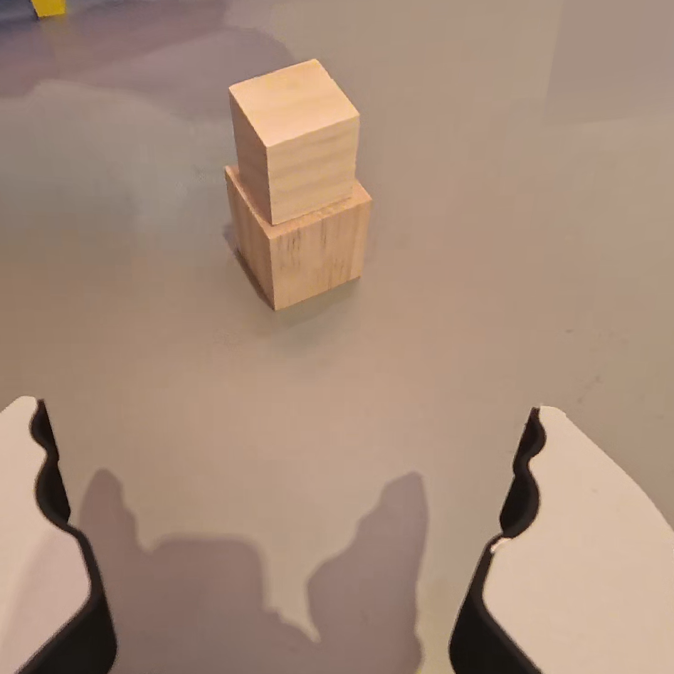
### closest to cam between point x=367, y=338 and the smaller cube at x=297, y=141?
The smaller cube at x=297, y=141.

